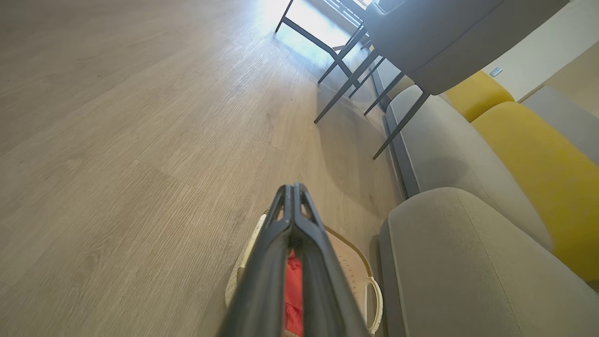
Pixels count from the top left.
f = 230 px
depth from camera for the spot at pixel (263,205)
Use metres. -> 0.668
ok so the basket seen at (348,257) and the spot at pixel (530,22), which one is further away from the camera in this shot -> spot at pixel (530,22)
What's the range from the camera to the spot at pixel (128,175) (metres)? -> 0.517
